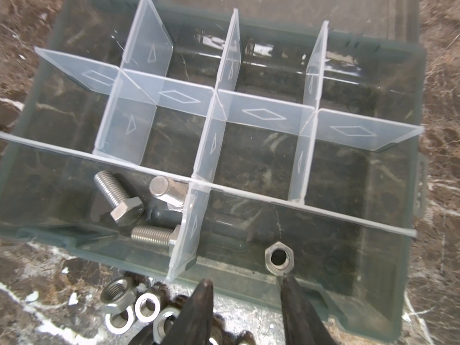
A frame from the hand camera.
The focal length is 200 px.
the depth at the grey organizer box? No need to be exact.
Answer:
The grey organizer box sits 0.17 m from the camera.
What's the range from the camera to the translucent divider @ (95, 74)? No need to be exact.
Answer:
The translucent divider @ (95, 74) appears at a camera distance of 0.17 m.
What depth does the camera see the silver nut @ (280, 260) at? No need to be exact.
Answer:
The depth of the silver nut @ (280, 260) is 0.17 m.
